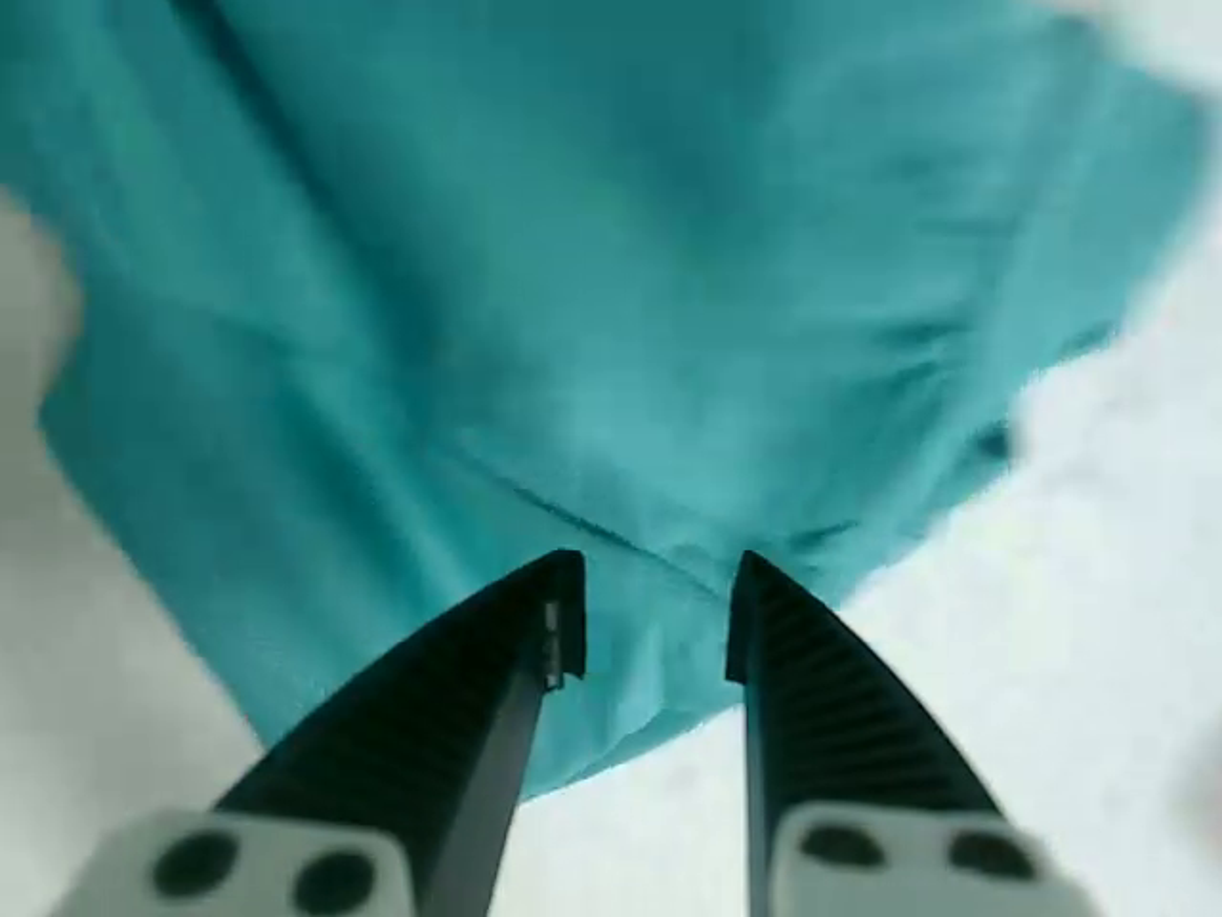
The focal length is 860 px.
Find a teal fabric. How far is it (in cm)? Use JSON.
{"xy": [575, 287], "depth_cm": 15.3}
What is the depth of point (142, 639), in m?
0.174
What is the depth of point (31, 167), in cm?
14.4
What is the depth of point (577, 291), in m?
0.153
